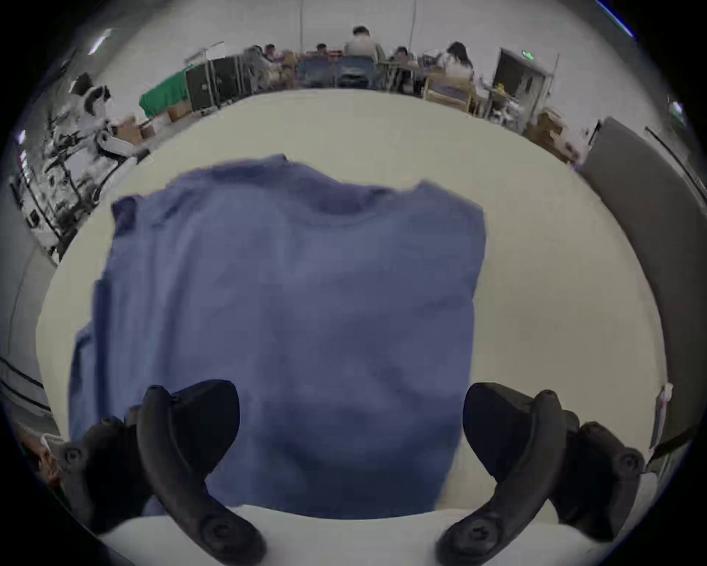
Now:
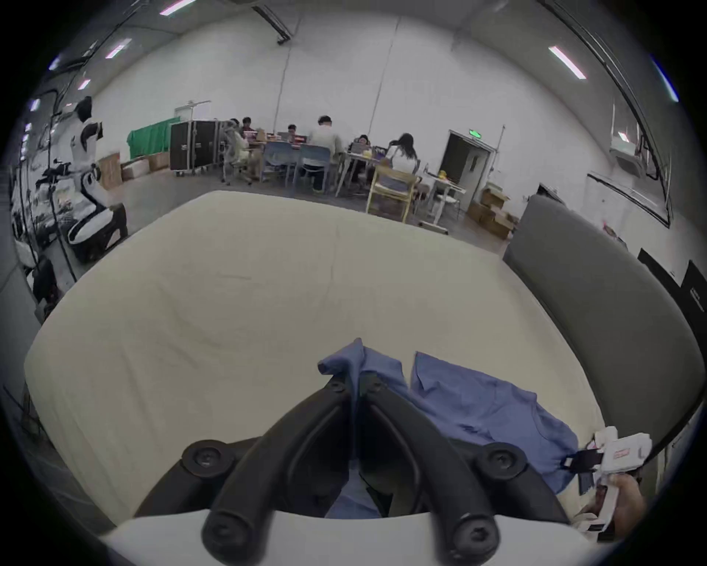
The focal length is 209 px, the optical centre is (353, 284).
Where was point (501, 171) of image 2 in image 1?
[558, 98]
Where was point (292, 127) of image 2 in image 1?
[321, 46]
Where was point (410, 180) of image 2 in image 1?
[466, 87]
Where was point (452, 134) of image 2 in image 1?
[503, 52]
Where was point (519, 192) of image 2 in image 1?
[577, 124]
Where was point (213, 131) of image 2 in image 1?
[233, 66]
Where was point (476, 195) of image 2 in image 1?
[532, 119]
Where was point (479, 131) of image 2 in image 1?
[533, 54]
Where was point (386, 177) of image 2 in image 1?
[439, 84]
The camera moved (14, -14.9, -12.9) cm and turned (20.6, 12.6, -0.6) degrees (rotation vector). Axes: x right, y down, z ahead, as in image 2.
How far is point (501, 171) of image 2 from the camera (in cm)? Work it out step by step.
In image 1: (558, 98)
Lens distortion: too large to triangulate
Depth by eye: about 463.9 cm
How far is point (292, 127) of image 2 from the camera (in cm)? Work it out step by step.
In image 1: (321, 46)
Lens distortion: too large to triangulate
Depth by eye: about 375.5 cm
